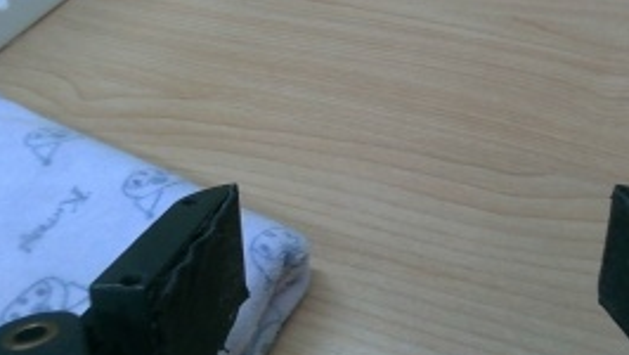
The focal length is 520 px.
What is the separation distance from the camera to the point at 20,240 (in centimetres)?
17.9

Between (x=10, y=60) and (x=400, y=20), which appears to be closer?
(x=400, y=20)

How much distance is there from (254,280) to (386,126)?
0.315 feet

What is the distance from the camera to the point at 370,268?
17.0cm

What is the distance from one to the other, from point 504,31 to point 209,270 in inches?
8.06

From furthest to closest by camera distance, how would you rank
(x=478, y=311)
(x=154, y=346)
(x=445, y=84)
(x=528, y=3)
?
(x=528, y=3) → (x=445, y=84) → (x=478, y=311) → (x=154, y=346)

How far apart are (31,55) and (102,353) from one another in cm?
28.5

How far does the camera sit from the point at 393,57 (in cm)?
24.0

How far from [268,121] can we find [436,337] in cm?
12.1

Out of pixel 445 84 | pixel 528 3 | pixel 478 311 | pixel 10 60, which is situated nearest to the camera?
pixel 478 311

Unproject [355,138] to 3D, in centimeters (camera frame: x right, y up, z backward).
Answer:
(1.8, 1.6, -21.0)

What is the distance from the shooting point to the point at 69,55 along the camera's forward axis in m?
0.298

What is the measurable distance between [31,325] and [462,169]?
15.2 cm

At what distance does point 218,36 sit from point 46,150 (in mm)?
112

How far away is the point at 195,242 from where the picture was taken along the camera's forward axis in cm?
8.1

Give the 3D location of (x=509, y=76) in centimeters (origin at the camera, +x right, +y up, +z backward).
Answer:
(8.5, 4.4, -21.6)

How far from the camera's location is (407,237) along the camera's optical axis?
174 mm

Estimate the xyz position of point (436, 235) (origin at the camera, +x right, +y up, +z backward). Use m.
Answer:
(0.042, -0.020, -0.173)

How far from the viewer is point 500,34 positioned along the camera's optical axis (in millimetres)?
235

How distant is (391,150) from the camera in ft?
0.664

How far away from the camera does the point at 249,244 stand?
0.487 ft

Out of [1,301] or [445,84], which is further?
[445,84]

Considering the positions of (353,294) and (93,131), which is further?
(93,131)
